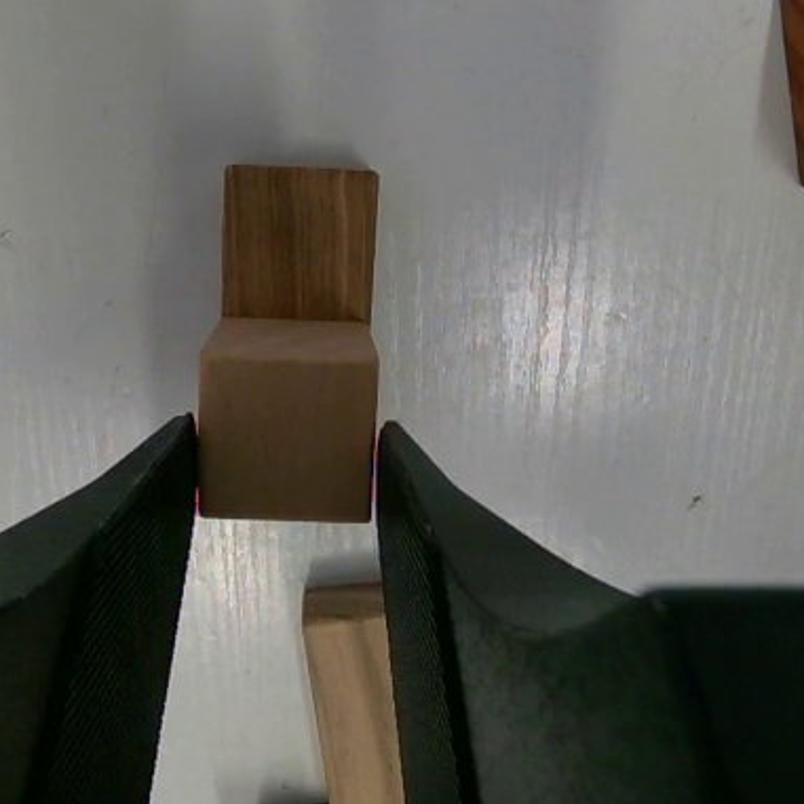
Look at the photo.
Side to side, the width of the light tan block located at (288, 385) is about 2.9 cm.
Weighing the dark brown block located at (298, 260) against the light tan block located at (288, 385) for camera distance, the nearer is the light tan block.
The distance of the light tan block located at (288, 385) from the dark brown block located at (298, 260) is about 3.3 cm.
